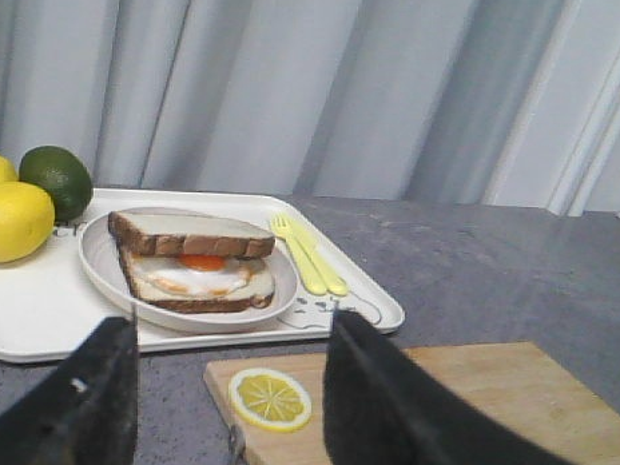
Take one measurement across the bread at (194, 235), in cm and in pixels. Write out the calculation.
Real size ≈ 15.1 cm
Opposite edges: (109, 232), (275, 238)
Size in pixels = √((275 - 109)² + (238 - 232)²) = 166 px
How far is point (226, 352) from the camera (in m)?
0.516
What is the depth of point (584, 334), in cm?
67.8
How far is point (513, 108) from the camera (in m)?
0.957
